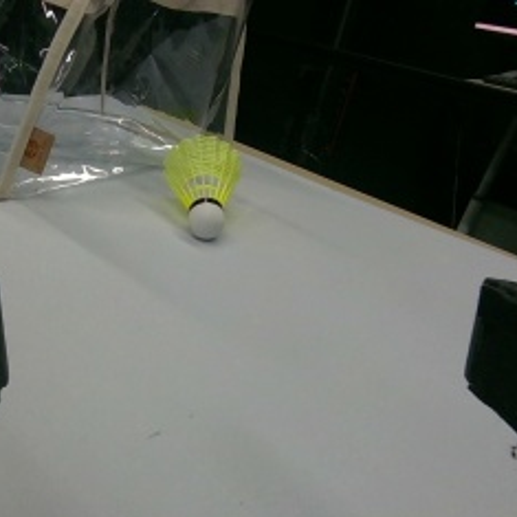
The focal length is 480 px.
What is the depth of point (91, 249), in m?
0.314
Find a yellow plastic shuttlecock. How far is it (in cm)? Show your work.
Position in the image: (203, 159)
Edges: (170, 187), (234, 187)
Size in the image = 234 - 170 = 64 px
Physical size ≈ 5.0 cm
Depth = focal length · physical size / size in the image = 480 · 5.0 / 64 = 37.5 cm
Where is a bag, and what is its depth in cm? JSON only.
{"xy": [36, 93], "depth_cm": 34.1}
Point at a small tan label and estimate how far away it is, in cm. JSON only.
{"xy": [38, 148], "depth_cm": 35.0}
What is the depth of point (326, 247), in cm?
38.1
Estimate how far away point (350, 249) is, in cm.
38.6
